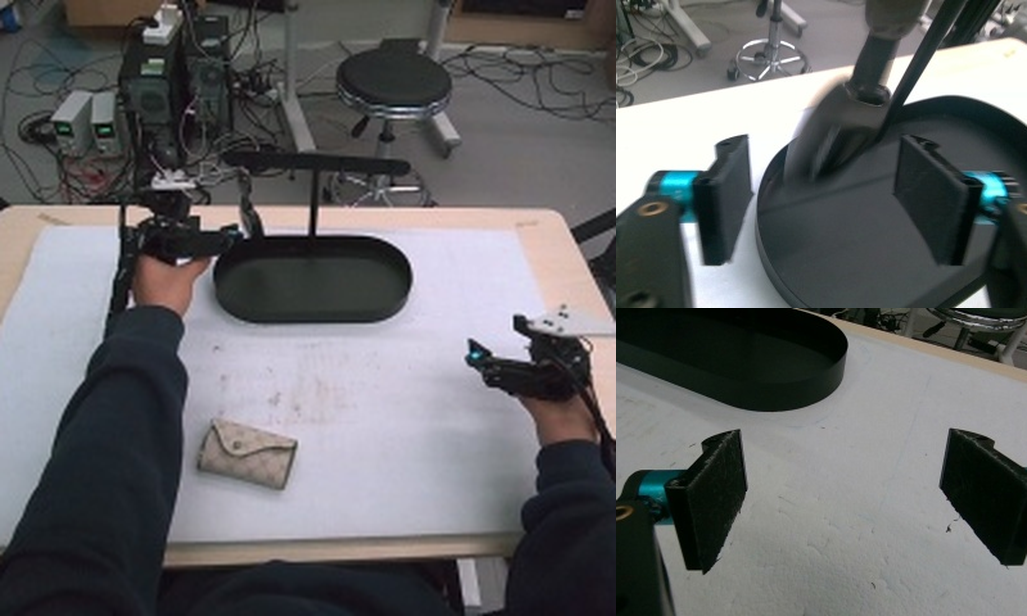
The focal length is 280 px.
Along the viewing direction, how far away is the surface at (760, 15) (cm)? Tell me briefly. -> Approximately 87.3 centimeters.
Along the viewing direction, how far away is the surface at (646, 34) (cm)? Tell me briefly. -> Approximately 131.4 centimeters.
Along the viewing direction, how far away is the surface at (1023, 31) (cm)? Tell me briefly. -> Approximately 156.9 centimeters.
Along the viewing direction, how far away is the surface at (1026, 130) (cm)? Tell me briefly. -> Approximately 30.1 centimeters.
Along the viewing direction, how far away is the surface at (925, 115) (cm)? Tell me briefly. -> Approximately 31.8 centimeters.
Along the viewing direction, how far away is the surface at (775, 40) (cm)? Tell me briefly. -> Approximately 115.6 centimeters.
